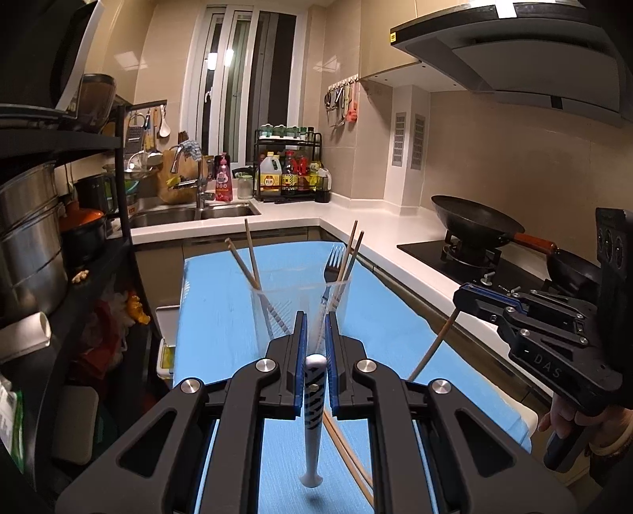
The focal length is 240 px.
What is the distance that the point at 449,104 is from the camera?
0.900m

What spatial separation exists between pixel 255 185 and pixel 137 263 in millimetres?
797

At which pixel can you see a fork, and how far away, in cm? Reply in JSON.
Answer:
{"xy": [334, 261], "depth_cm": 38.5}

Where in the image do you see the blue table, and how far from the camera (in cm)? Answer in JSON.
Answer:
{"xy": [221, 316], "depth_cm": 47.5}

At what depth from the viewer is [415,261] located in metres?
0.671

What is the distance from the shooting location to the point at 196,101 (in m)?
1.142

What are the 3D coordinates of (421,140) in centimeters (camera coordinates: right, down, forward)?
(54.2, -60.7, 107.3)

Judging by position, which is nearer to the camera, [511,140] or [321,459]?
[321,459]

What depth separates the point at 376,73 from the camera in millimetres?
837

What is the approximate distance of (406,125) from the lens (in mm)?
1038

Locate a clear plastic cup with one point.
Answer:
(300, 304)

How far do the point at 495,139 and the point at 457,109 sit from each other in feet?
0.859

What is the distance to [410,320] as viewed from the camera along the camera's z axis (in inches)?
19.67

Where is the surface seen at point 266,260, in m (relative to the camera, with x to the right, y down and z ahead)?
(-0.152, 0.009, 0.721)

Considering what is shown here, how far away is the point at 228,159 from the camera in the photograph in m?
1.316

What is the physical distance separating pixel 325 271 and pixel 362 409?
0.322 m

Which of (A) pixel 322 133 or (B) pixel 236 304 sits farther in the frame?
(A) pixel 322 133

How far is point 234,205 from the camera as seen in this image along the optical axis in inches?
50.03

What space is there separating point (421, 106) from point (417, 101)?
0.038m

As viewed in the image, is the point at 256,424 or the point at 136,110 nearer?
the point at 256,424
